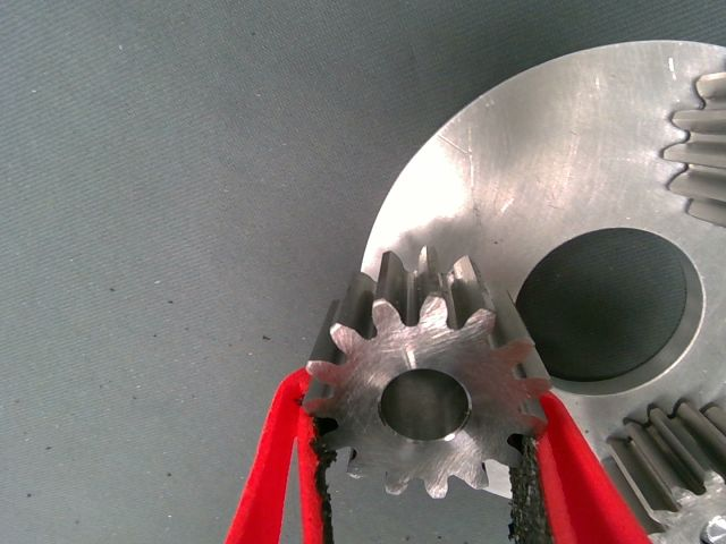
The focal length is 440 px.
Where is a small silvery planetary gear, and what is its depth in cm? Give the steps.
Position in the image: (424, 385)
Opposite edges: (332, 448), (515, 310)
Span in pixels = √((515 - 332)² + (448 - 310)²) = 229 px
Physical span ≈ 4.1 cm
Distance from the camera = focal length × physical span / span in pixels = 440 × 4.1 / 229 = 7.9 cm
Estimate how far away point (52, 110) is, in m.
0.117
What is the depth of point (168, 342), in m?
0.139
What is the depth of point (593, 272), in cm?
11.9
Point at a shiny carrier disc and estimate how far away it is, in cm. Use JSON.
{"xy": [545, 160], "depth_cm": 10.5}
